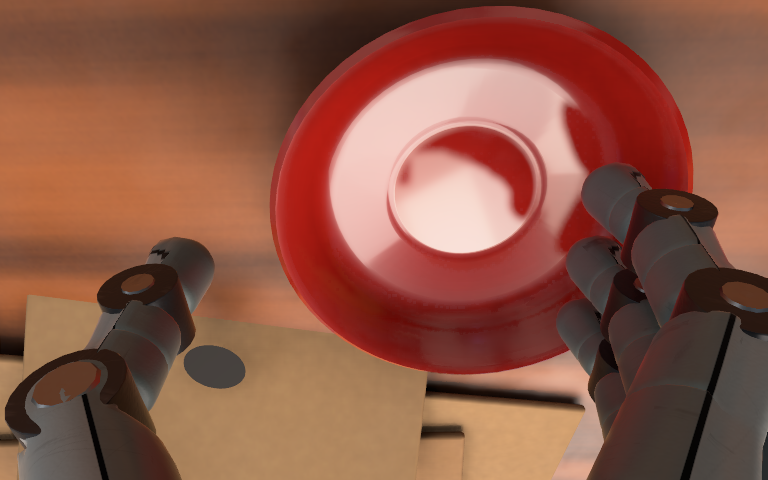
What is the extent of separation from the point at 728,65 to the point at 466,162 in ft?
0.249

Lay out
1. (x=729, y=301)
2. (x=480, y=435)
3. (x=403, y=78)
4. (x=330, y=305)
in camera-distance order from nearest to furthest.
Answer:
(x=729, y=301), (x=403, y=78), (x=330, y=305), (x=480, y=435)

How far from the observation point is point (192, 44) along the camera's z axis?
0.133 meters

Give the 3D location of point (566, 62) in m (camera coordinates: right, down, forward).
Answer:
(0.044, -0.043, 0.115)

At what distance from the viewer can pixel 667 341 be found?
0.200 feet

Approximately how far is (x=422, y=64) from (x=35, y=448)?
0.359 ft

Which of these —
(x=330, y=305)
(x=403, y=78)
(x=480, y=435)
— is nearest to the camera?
(x=403, y=78)

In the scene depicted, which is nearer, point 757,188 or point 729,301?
point 729,301

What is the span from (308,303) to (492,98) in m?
0.078

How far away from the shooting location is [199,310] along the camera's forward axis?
0.609 ft

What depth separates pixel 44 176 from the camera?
0.514 feet

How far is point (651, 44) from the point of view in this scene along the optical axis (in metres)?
0.129

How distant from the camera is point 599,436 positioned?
0.715 feet

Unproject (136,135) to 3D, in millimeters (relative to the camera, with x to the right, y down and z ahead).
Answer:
(-77, -33, 148)

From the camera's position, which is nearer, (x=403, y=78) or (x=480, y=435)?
(x=403, y=78)

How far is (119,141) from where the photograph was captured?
0.490 feet

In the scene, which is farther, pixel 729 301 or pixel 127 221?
pixel 127 221

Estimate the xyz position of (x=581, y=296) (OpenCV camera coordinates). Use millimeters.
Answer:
(62, 18, 149)

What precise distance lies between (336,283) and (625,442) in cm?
10.9

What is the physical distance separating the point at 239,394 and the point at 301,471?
41 mm

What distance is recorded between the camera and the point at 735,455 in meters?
0.047

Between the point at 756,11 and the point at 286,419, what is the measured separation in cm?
20.2

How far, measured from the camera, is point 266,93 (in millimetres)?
140
